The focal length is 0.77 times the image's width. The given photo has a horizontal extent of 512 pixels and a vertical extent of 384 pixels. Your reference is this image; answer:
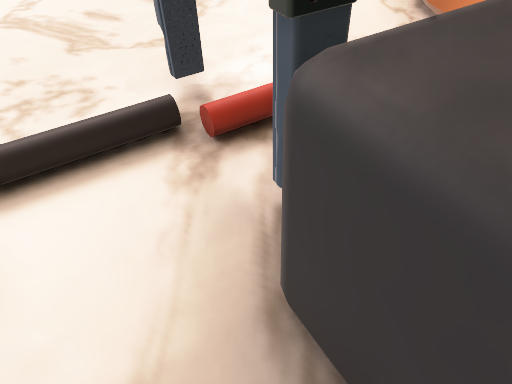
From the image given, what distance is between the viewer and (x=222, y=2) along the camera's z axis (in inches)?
14.57

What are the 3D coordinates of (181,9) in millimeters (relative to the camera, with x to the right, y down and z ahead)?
(-42, -102, 222)

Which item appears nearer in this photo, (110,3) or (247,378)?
(247,378)

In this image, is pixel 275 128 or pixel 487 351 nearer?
pixel 487 351

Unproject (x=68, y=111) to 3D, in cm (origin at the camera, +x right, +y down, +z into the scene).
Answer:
(-11.1, -4.8, 23.6)

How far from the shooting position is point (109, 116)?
0.651 feet

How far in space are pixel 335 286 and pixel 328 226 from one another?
0.017 metres

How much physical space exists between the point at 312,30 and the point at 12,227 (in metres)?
0.145

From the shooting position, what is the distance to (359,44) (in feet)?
0.260

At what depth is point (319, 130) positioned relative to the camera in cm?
7.4

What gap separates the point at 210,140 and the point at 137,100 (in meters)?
0.065

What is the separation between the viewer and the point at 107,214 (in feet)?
0.566

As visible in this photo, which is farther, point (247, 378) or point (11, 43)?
point (11, 43)

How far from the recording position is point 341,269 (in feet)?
0.282

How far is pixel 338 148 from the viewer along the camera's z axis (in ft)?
0.232

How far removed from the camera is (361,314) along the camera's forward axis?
86 mm

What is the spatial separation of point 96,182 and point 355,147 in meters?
0.152

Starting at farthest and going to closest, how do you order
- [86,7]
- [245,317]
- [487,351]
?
[86,7]
[245,317]
[487,351]

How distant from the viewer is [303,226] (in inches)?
3.72

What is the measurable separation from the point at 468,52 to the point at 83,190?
165 millimetres

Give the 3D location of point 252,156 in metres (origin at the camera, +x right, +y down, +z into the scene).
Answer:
(-0.002, -0.018, 0.199)

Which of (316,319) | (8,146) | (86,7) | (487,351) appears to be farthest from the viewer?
(86,7)

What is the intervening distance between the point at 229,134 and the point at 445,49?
0.483 feet
